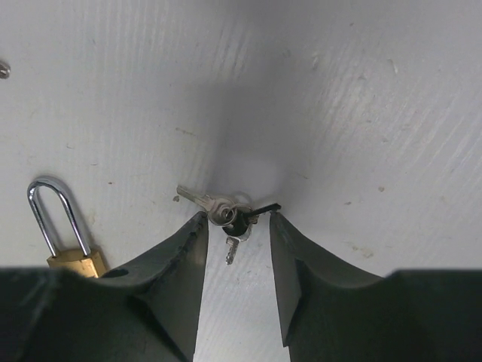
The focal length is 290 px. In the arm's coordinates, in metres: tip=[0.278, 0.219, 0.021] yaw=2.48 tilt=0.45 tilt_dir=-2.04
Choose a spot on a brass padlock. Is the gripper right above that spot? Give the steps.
Brass padlock: at (84, 260)
Going straight down, the gripper lands at: (239, 217)
Gap right in the picture ~ -0.088 m
Gap up in the picture ~ -0.029 m
Picture right, in the arm's axes = (cos(yaw), sin(yaw)) = (cos(2.48), sin(2.48)) = (-0.789, 0.614)
Picture up, in the arm's axes = (-sin(yaw), cos(yaw)) = (-0.614, -0.789)
Move = gap right * picture right + gap up * picture up = -0.088 * (-0.789, 0.614) + (-0.029) * (-0.614, -0.789) = (0.087, -0.031) m
Target = tip + move = (0.278, 0.219) + (0.087, -0.031) = (0.365, 0.188) m
Distance to move = sqrt(0.087**2 + (-0.031)**2) = 0.092 m
Lined up (within 0.02 m)? 0.092 >= 0.02, so no
